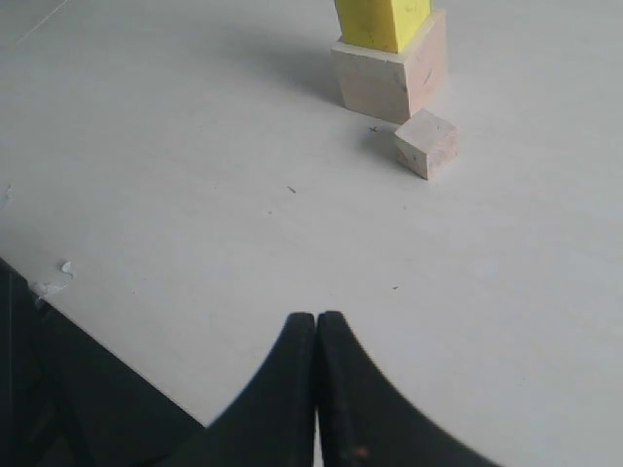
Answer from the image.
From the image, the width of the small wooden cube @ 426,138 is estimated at 54 mm.
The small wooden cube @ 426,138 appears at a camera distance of 422 mm.
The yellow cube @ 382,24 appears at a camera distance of 417 mm.
